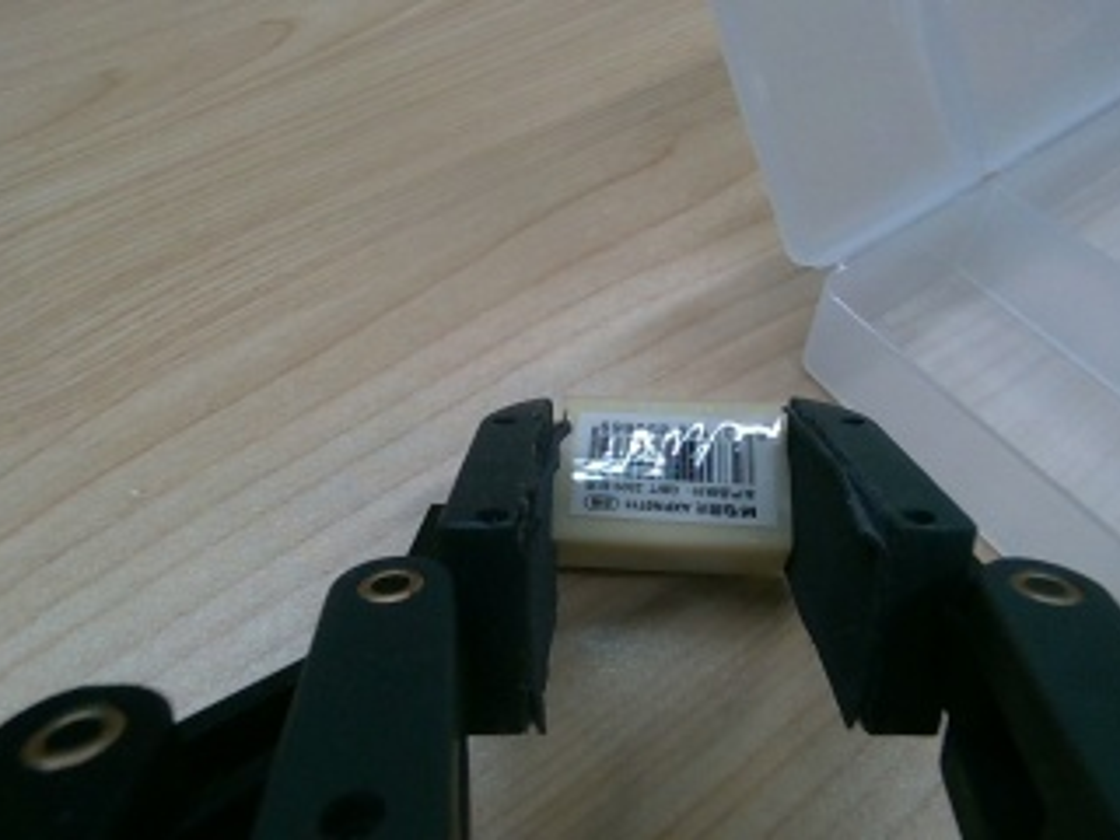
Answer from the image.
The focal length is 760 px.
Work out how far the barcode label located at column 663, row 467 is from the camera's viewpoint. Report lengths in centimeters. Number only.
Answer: 9.3
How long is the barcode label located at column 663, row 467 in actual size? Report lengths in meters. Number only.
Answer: 0.025
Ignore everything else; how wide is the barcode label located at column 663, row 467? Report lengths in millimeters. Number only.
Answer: 13
